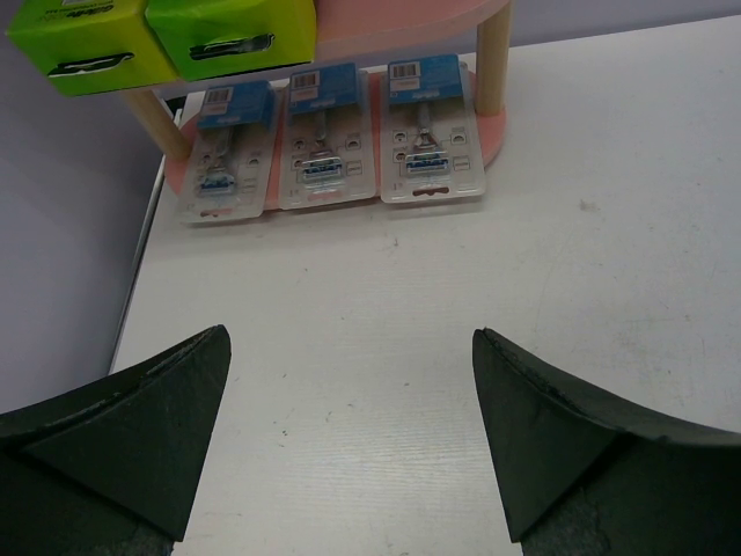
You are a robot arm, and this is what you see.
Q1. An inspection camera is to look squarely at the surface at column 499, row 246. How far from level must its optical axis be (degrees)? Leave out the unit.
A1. 90

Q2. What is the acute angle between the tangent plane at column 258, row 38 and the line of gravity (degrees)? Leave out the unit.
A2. 76

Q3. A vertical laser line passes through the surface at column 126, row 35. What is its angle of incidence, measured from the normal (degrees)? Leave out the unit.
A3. 85

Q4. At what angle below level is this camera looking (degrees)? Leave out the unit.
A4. 60

